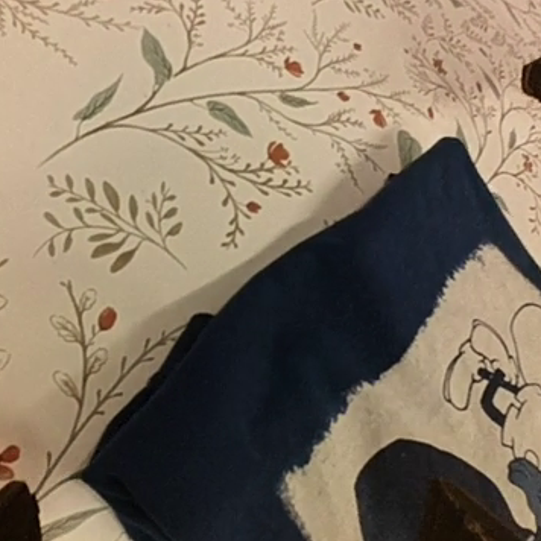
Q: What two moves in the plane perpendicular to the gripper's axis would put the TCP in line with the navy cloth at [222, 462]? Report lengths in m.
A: left 0.003 m / down 0.035 m
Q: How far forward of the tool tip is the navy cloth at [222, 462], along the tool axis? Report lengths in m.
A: 0.044 m
